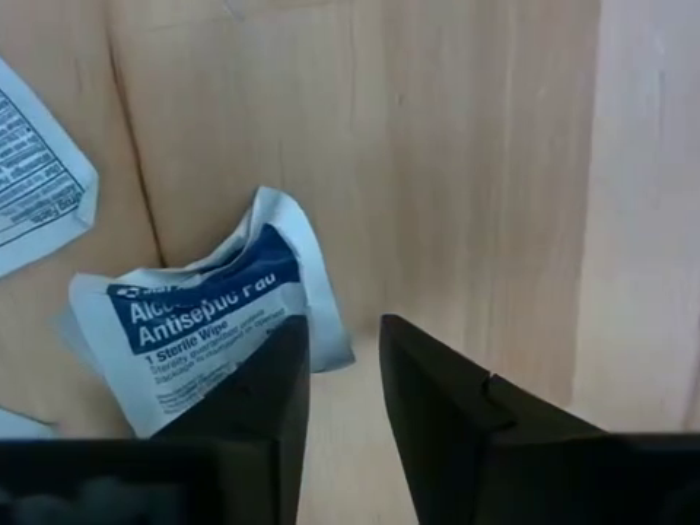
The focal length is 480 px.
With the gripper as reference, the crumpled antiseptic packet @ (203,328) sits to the left.
